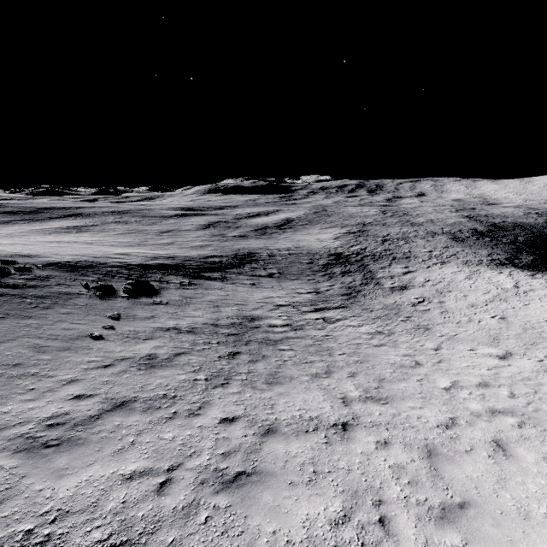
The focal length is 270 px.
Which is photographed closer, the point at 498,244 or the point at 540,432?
the point at 540,432

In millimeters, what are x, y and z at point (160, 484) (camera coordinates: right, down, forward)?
(-2169, 4035, 5238)

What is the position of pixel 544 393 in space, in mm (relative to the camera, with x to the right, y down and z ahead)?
(10185, 4507, 10266)

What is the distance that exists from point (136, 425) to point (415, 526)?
20.8 ft

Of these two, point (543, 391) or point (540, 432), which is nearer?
point (540, 432)

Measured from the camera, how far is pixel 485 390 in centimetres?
1050

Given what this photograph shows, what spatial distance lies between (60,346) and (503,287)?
33.7 m

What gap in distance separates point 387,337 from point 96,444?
15.3 m

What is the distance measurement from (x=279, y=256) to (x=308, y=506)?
34390mm

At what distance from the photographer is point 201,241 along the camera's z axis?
154ft

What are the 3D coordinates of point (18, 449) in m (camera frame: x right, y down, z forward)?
(-5.23, 3.62, 5.61)

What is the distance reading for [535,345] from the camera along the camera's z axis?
15078 millimetres

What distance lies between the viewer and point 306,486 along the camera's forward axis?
559cm

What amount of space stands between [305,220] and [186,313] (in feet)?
190

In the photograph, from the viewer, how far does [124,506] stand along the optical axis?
472 centimetres

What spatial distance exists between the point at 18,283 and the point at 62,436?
15415 millimetres

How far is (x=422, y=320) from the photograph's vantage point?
1973cm

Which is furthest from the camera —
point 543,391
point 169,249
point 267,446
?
point 169,249

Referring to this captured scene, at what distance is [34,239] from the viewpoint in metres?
41.8

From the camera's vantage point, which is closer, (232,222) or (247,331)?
(247,331)

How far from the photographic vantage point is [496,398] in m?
9.90

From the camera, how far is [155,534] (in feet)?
14.2

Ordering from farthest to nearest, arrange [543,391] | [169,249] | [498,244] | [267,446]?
[498,244] → [169,249] → [543,391] → [267,446]
